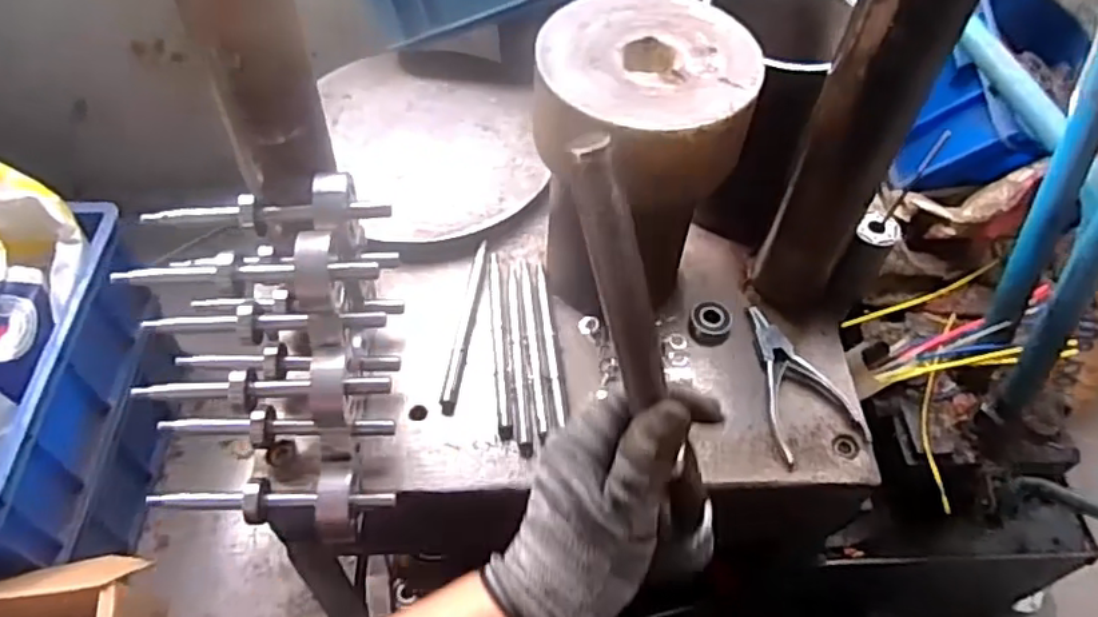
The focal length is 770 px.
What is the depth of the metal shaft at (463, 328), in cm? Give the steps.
Opposite edges: (485, 240), (445, 414)
True span across the view ≈ 14.5 cm
Span in pixels = √((485 - 445)² + (414 - 240)²) = 179 px
Depth = focal length × true span / span in pixels = 770 × 14.5 / 179 = 62.4 cm
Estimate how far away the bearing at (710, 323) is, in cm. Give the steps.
Opposite edges: (710, 301), (710, 346)
True span across the view ≈ 3.7 cm
Span in pixels = 346 - 301 = 45 px
Depth = focal length × true span / span in pixels = 770 × 3.7 / 45 = 63.3 cm
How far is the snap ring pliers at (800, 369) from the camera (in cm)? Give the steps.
Opposite edges: (746, 311), (795, 460)
True span across the view ≈ 12.2 cm
Span in pixels = √((795 - 746)² + (460 - 311)²) = 157 px
Depth = focal length × true span / span in pixels = 770 × 12.2 / 157 = 59.8 cm
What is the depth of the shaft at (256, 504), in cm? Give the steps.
Opposite edges: (145, 502), (396, 502)
True span across the view ≈ 16.5 cm
Span in pixels = 396 - 145 = 251 px
Depth = focal length × true span / span in pixels = 770 × 16.5 / 251 = 50.6 cm
